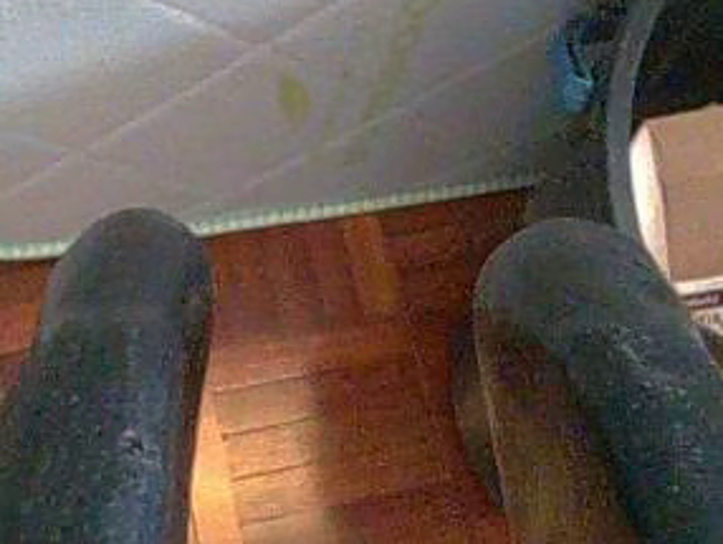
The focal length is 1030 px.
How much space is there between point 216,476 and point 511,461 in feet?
1.73

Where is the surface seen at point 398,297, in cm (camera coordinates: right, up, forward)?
(2.2, -1.5, 65.0)

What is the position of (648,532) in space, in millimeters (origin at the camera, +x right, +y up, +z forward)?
(17, -15, 64)

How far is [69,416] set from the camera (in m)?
0.07

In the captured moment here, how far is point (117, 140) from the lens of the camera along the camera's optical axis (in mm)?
473

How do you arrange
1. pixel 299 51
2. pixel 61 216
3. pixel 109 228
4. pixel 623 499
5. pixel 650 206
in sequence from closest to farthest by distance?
pixel 623 499, pixel 109 228, pixel 299 51, pixel 650 206, pixel 61 216

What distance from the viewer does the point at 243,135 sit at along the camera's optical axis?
1.651ft

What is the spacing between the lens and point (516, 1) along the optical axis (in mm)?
441

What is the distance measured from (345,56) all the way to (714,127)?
6.71 inches

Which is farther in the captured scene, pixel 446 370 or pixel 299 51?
pixel 446 370

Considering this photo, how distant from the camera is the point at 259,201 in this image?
60.2 cm

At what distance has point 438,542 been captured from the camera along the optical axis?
617 millimetres

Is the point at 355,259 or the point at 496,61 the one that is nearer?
the point at 496,61

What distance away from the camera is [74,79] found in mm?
407

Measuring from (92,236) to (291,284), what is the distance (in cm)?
53.3

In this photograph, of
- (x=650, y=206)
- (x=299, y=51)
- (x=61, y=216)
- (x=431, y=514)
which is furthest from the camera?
(x=431, y=514)

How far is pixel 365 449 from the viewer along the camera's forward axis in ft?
2.04

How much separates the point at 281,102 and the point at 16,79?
5.09 inches

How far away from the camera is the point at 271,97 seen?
46.9 cm

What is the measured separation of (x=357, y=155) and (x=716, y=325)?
0.20 metres

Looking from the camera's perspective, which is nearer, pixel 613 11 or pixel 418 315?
pixel 613 11

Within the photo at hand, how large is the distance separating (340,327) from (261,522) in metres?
0.12

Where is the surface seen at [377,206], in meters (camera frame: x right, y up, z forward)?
(0.009, 0.043, 0.660)
